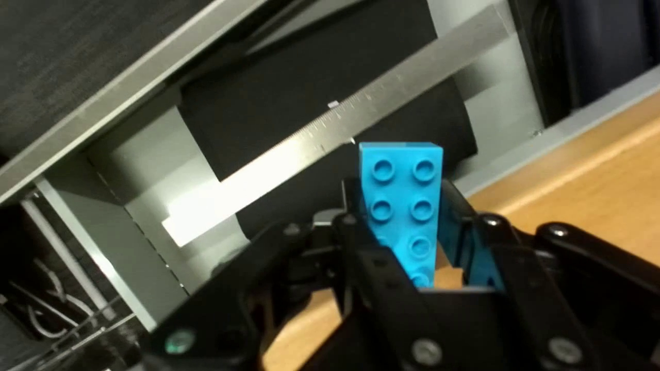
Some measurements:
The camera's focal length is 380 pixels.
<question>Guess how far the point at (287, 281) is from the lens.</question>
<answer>Roughly 11.3 cm.</answer>
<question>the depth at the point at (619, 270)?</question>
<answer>That's 10.1 cm.</answer>
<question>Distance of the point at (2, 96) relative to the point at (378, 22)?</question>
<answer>Roughly 136.8 cm.</answer>
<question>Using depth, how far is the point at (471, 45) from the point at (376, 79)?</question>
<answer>Around 8.0 cm, point to point.</answer>
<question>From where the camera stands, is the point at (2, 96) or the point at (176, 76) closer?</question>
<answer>The point at (176, 76), by the look of it.</answer>
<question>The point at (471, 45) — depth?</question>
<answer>Depth: 30.6 cm.</answer>
